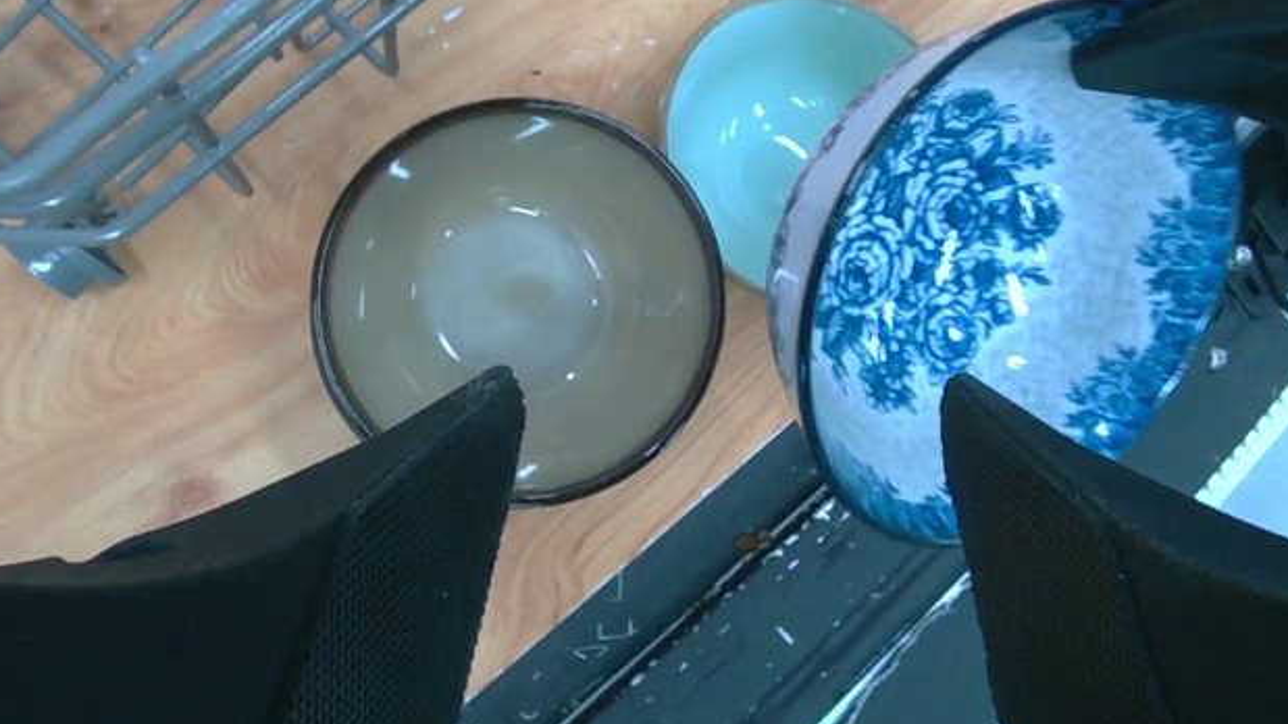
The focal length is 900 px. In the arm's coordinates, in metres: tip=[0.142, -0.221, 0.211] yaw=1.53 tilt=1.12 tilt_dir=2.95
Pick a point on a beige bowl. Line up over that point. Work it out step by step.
Beige bowl: pixel (517, 250)
Where the gripper would land: (607, 424)
Gap right in the picture ≈ -0.028 m
Gap up in the picture ≈ 0.057 m
Picture right, in the arm's axes = (cos(yaw), sin(yaw)) = (cos(1.53), sin(1.53)) = (0.041, 0.999)
Picture up, in the arm's axes = (-sin(yaw), cos(yaw)) = (-0.999, 0.041)
Move = gap right × picture right + gap up × picture up = -0.028 × (0.041, 0.999) + 0.057 × (-0.999, 0.041) = (-0.058, -0.026) m
New position = tip + move = (0.142, -0.221) + (-0.058, -0.026) = (0.084, -0.247) m
Length of the move = √((-0.058)² + (-0.026)²) = 0.064 m
Already lined up (within 0.02 m)? 0.064 ≥ 0.02, so no
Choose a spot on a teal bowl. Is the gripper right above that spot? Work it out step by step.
Teal bowl: pixel (791, 48)
Where the gripper would land: (607, 424)
Gap right in the picture ≈ 0.067 m
Gap up in the picture ≈ 0.145 m
Picture right, in the arm's axes = (cos(yaw), sin(yaw)) = (cos(1.53), sin(1.53)) = (0.041, 0.999)
Picture up, in the arm's axes = (-sin(yaw), cos(yaw)) = (-0.999, 0.041)
Move = gap right × picture right + gap up × picture up = 0.067 × (0.041, 0.999) + 0.145 × (-0.999, 0.041) = (-0.142, 0.073) m
New position = tip + move = (0.142, -0.221) + (-0.142, 0.073) = (0.000, -0.148) m
Length of the move = √((-0.142)² + 0.073²) = 0.160 m
Lined up (within 0.02 m)? 0.160 ≥ 0.02, so no
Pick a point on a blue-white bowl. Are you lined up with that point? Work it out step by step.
Blue-white bowl: pixel (1006, 234)
Where the gripper would land: (607, 424)
Gap right in the picture ≈ 0.086 m
Gap up in the picture ≈ 0.048 m
Picture right, in the arm's axes = (cos(yaw), sin(yaw)) = (cos(1.53), sin(1.53)) = (0.041, 0.999)
Picture up, in the arm's axes = (-sin(yaw), cos(yaw)) = (-0.999, 0.041)
Move = gap right × picture right + gap up × picture up = 0.086 × (0.041, 0.999) + 0.048 × (-0.999, 0.041) = (-0.044, 0.088) m
New position = tip + move = (0.142, -0.221) + (-0.044, 0.088) = (0.098, -0.133) m
Length of the move = √((-0.044)² + 0.088²) = 0.098 m
Lined up (within 0.02 m)? 0.098 ≥ 0.02, so no
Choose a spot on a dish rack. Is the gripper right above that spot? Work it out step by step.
Dish rack: pixel (50, 198)
Where the gripper would land: (607, 424)
Gap right in the picture ≈ -0.124 m
Gap up in the picture ≈ 0.036 m
Picture right, in the arm's axes = (cos(yaw), sin(yaw)) = (cos(1.53), sin(1.53)) = (0.041, 0.999)
Picture up, in the arm's axes = (-sin(yaw), cos(yaw)) = (-0.999, 0.041)
Move = gap right × picture right + gap up × picture up = -0.124 × (0.041, 0.999) + 0.036 × (-0.999, 0.041) = (-0.041, -0.122) m
New position = tip + move = (0.142, -0.221) + (-0.041, -0.122) = (0.101, -0.343) m
Length of the move = √((-0.041)² + (-0.122)²) = 0.129 m
Lined up (within 0.02 m)? 0.129 ≥ 0.02, so no
